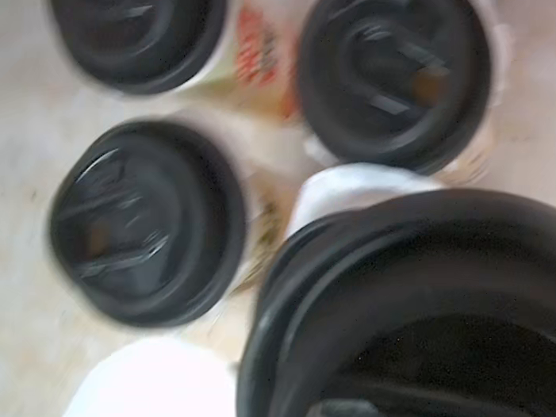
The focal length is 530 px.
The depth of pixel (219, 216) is 25 centimetres.
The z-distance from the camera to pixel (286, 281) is 11 centimetres.
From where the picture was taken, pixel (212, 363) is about 26 centimetres away.
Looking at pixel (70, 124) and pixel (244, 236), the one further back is pixel (70, 124).
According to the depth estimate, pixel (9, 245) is 55 centimetres from the camera.
